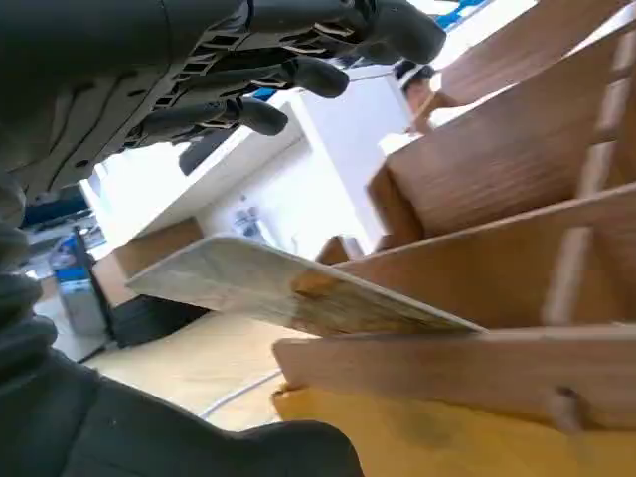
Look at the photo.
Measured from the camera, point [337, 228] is 30 in away.
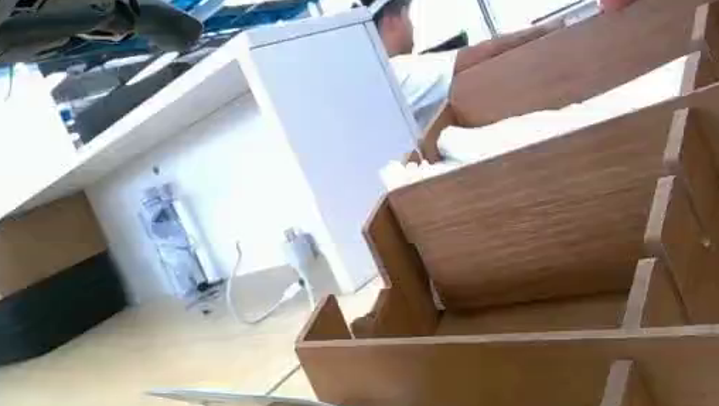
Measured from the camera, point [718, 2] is 8 in away.
